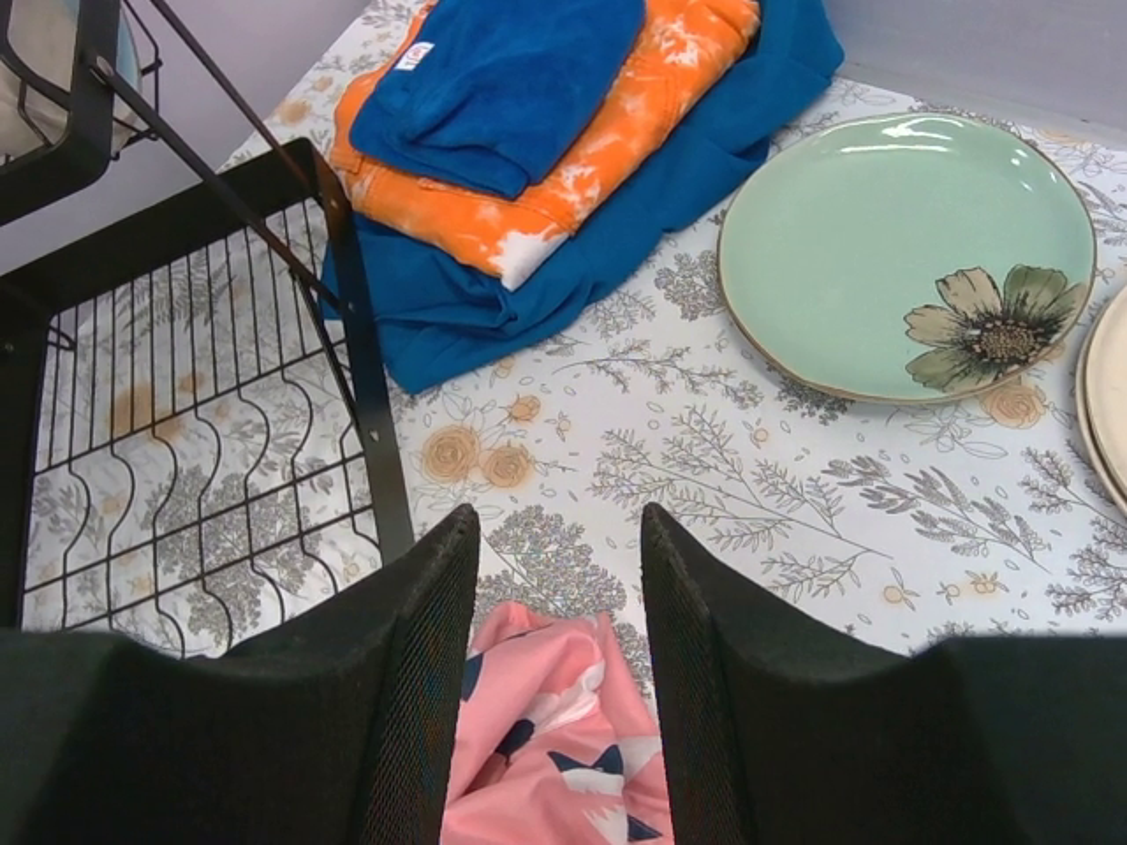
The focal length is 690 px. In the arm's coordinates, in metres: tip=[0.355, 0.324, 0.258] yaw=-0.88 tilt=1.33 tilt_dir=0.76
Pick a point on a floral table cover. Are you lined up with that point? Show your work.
Floral table cover: at (913, 527)
Where the gripper would land, going straight down: (685, 661)
Offset right in the image ≈ 0.121 m
Offset up in the image ≈ 0.062 m
Image right, in the arm's axes = (cos(yaw), sin(yaw)) = (cos(-0.88), sin(-0.88)) = (0.637, -0.771)
Image up, in the arm's axes = (-sin(yaw), cos(yaw)) = (0.771, 0.637)
Move = offset right × image right + offset up × image up = 0.121 × (0.637, -0.771) + 0.062 × (0.771, 0.637) = (0.125, -0.054) m
Target = tip + move = (0.355, 0.324) + (0.125, -0.054) = (0.480, 0.270) m
Length of the move = √(0.125² + (-0.054)²) = 0.136 m
Lined up (within 0.02 m)? 0.136 ≥ 0.02, so no
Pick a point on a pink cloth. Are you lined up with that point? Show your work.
Pink cloth: at (557, 747)
Where the gripper would land, going straight down: (685, 661)
Offset right in the image ≈ -0.051 m
Offset up in the image ≈ -0.042 m
Image right, in the arm's axes = (cos(yaw), sin(yaw)) = (cos(-0.88), sin(-0.88)) = (0.637, -0.771)
Image up, in the arm's axes = (-sin(yaw), cos(yaw)) = (0.771, 0.637)
Move = offset right × image right + offset up × image up = -0.051 × (0.637, -0.771) + (-0.042) × (0.771, 0.637) = (-0.065, 0.013) m
Target = tip + move = (0.355, 0.324) + (-0.065, 0.013) = (0.290, 0.337) m
Length of the move = √((-0.065)² + 0.013²) = 0.066 m
Lined up (within 0.02 m)? 0.066 ≥ 0.02, so no
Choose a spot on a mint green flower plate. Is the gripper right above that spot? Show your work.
Mint green flower plate: at (909, 254)
Where the gripper would land, going straight down: (685, 661)
Offset right in the image ≈ 0.149 m
Offset up in the image ≈ 0.221 m
Image right, in the arm's axes = (cos(yaw), sin(yaw)) = (cos(-0.88), sin(-0.88)) = (0.637, -0.771)
Image up, in the arm's axes = (-sin(yaw), cos(yaw)) = (0.771, 0.637)
Move = offset right × image right + offset up × image up = 0.149 × (0.637, -0.771) + 0.221 × (0.771, 0.637) = (0.265, 0.026) m
Target = tip + move = (0.355, 0.324) + (0.265, 0.026) = (0.620, 0.350) m
Length of the move = √(0.265² + 0.026²) = 0.266 m
Lined up (within 0.02 m)? 0.266 ≥ 0.02, so no
